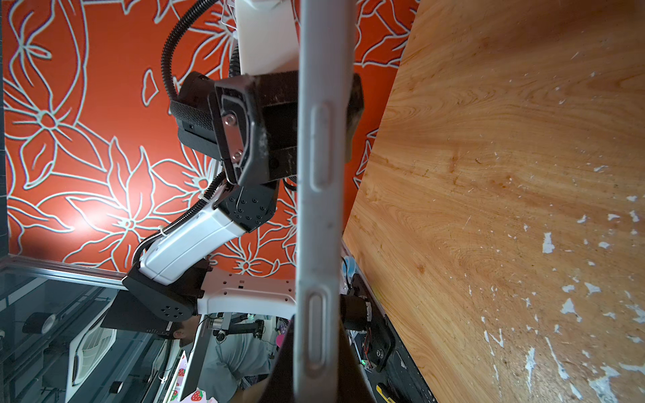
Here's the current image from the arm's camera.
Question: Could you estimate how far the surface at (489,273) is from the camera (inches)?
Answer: 10.6 in

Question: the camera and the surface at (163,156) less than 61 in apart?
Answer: yes

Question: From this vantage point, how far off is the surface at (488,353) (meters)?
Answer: 0.250 m

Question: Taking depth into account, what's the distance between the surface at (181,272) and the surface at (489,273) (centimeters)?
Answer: 41.0 cm

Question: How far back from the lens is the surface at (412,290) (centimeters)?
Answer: 38.2 cm

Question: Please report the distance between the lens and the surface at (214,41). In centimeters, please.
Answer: 58.9 cm

